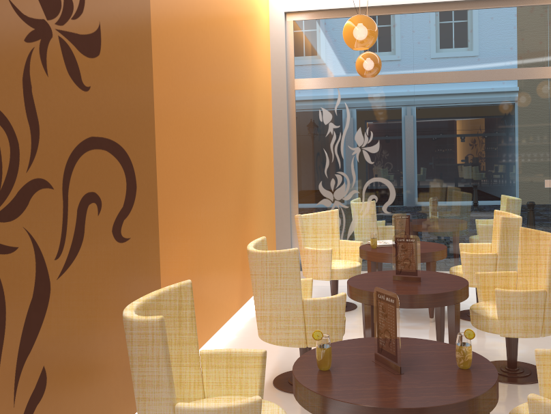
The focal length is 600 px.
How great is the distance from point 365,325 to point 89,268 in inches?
76.0

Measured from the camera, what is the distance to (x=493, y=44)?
7.39 metres

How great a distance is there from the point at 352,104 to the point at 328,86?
0.40 metres

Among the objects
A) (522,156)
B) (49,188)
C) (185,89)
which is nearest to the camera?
(49,188)

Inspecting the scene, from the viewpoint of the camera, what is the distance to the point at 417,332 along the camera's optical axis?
5.45m

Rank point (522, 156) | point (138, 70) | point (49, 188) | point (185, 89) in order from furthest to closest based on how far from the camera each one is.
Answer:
point (522, 156)
point (185, 89)
point (138, 70)
point (49, 188)

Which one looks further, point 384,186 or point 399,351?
point 384,186

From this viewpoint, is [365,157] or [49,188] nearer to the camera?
[49,188]

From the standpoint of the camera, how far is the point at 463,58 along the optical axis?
7.48 m

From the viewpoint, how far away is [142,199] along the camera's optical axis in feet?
12.5

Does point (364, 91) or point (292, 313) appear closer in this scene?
point (292, 313)

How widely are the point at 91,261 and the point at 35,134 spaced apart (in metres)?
0.78

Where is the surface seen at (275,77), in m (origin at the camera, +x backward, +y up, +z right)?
(-7.86, 1.69, 0.00)

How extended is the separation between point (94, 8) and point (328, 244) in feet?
13.6

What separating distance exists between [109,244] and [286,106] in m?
4.86

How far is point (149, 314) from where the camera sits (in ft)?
8.99

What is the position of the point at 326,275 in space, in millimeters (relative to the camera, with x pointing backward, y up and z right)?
(-6142, -694, 523)

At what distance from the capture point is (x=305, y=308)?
13.0 ft

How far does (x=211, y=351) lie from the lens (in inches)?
116

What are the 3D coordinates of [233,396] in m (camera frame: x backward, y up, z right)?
(-2.93, -0.90, -0.20)

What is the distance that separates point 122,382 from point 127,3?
2.22 meters

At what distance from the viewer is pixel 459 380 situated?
2438 mm

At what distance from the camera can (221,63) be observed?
18.3 ft
